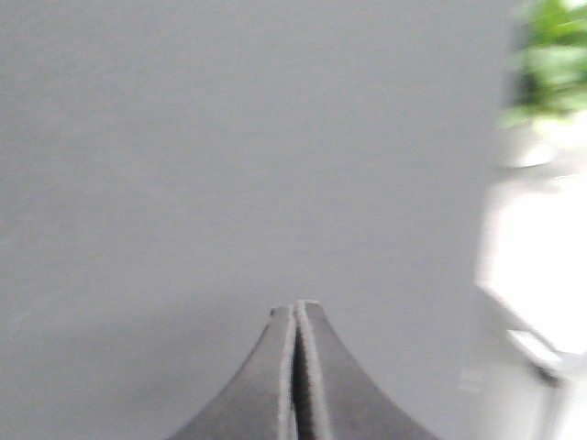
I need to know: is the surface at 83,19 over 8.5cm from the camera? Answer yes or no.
Yes.
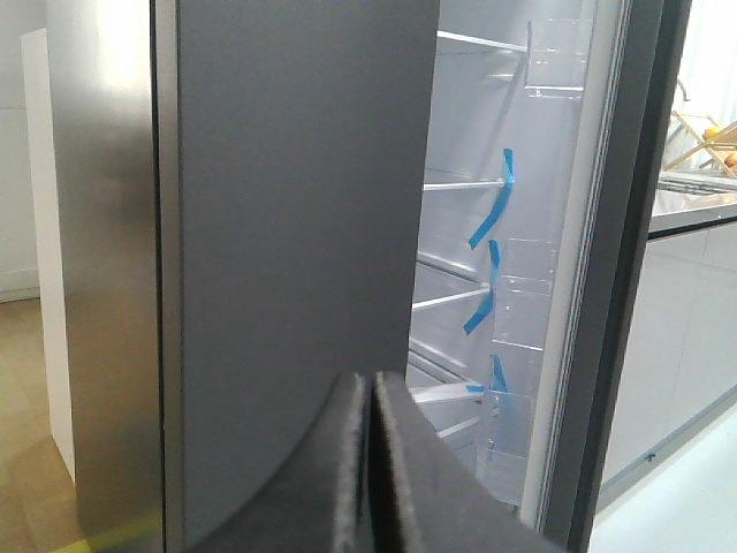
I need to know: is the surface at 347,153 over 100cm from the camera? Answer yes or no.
No.
